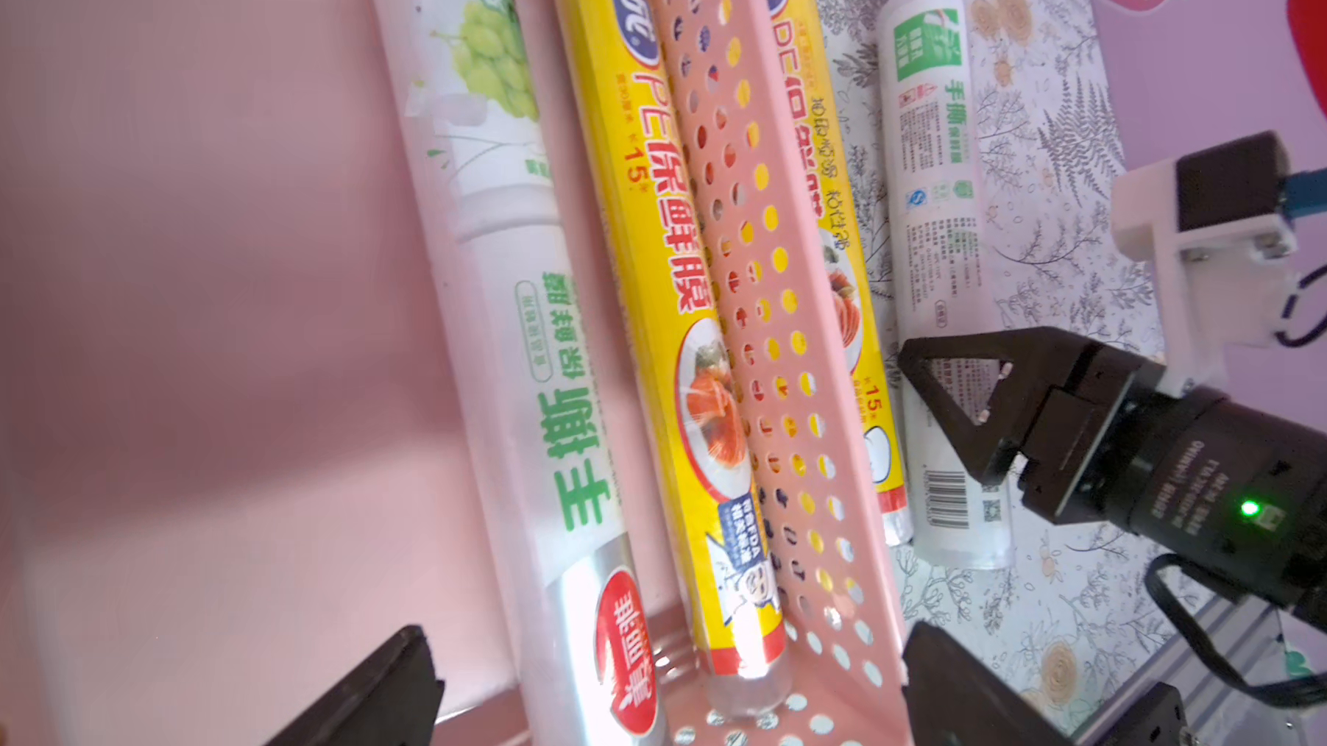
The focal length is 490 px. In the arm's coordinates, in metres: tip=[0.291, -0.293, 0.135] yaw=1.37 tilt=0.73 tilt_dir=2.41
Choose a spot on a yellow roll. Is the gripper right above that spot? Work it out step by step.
Yellow roll: pixel (660, 271)
Spot straight below the gripper: (581, 552)
Gap right in the picture ≈ 0.029 m
Gap up in the picture ≈ 0.097 m
Picture right, in the arm's axes = (cos(yaw), sin(yaw)) = (cos(1.37), sin(1.37)) = (0.199, 0.980)
Picture up, in the arm's axes = (-sin(yaw), cos(yaw)) = (-0.980, 0.199)
Move = gap right × picture right + gap up × picture up = 0.029 × (0.199, 0.980) + 0.097 × (-0.980, 0.199) = (-0.089, 0.048) m
Target = tip + move = (0.291, -0.293) + (-0.089, 0.048) = (0.202, -0.245) m
Length of the move = √((-0.089)² + 0.048²) = 0.101 m
Lined up (within 0.02 m)? 0.101 ≥ 0.02, so no
